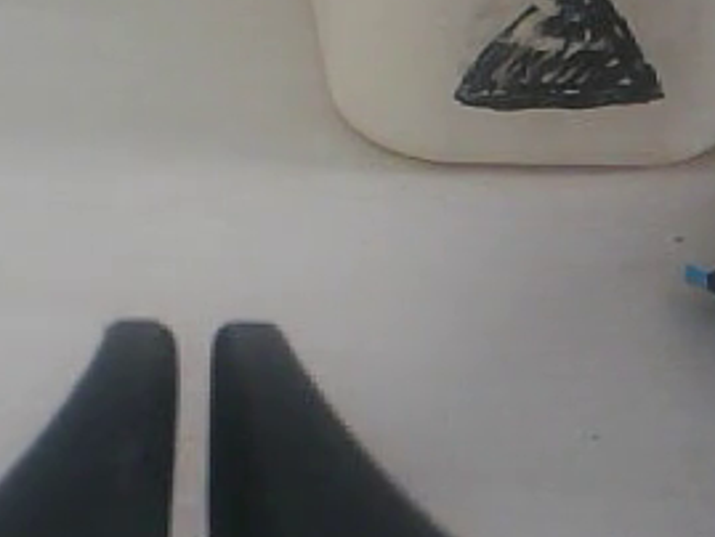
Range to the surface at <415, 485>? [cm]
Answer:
35.7 centimeters
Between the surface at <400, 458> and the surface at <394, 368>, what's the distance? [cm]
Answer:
3.6 centimeters
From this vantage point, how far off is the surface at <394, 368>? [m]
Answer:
0.393 meters
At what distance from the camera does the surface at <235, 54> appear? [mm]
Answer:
538 millimeters
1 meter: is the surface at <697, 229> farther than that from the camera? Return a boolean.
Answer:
false
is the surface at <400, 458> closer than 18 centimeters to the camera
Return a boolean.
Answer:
false
